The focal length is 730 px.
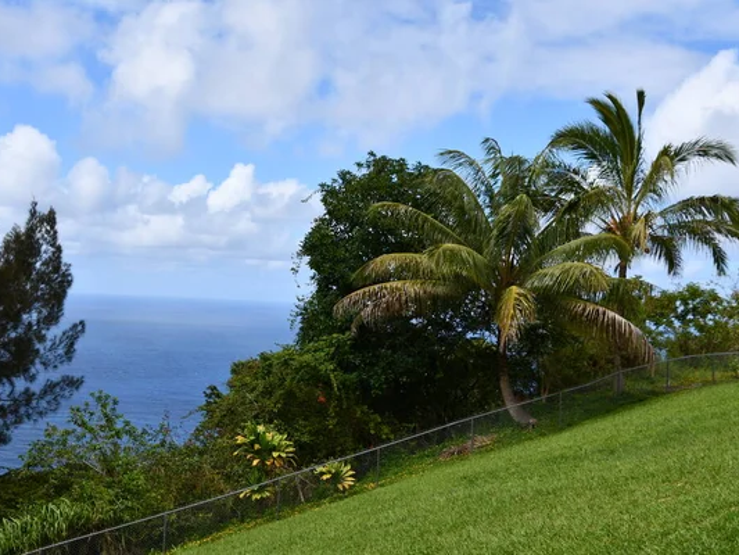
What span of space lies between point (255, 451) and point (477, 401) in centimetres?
855

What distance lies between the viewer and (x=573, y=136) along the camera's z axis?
20.0 metres

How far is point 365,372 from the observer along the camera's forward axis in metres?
19.1

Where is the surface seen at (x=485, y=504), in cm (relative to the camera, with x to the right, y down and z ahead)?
(150, 292, 945)

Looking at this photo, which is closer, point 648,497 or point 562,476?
point 648,497

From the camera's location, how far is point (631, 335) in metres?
15.9

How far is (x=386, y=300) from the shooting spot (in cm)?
1758

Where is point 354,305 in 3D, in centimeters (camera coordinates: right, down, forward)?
(-38, 70, 1803)

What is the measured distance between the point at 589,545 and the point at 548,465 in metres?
5.08

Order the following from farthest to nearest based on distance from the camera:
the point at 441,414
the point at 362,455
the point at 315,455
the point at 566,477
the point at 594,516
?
the point at 441,414, the point at 315,455, the point at 362,455, the point at 566,477, the point at 594,516

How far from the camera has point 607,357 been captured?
22959mm

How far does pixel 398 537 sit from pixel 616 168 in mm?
14434

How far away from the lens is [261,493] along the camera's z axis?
13.6m

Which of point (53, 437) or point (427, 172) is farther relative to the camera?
point (427, 172)

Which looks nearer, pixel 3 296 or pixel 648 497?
pixel 648 497

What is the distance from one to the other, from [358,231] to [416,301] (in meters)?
2.84

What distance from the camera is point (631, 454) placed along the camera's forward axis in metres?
11.1

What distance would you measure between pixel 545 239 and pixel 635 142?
14.5ft

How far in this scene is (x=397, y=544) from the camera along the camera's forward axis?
8282 millimetres

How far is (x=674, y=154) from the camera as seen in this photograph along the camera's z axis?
1962 cm

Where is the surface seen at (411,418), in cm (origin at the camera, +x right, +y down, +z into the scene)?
(120, 405, 2107)

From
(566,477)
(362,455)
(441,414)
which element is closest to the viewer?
(566,477)

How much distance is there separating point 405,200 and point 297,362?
562cm
